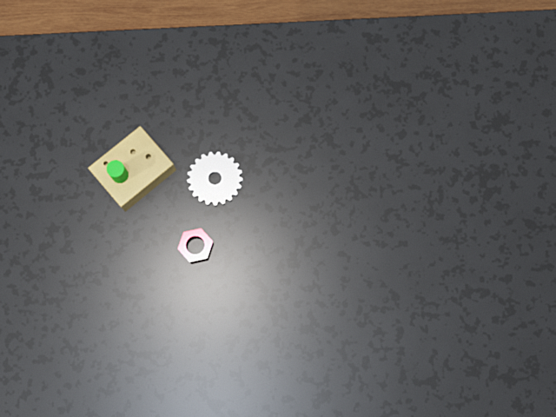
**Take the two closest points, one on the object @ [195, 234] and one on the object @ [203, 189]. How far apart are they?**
0.03 meters

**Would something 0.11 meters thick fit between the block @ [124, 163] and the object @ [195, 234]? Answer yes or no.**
No

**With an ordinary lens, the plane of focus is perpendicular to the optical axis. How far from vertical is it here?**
77°

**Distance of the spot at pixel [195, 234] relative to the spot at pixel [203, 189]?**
0.05 meters

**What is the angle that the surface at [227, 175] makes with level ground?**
0°

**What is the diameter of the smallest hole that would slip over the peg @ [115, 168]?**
0.02 meters

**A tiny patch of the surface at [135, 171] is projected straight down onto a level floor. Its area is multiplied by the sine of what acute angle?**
90°

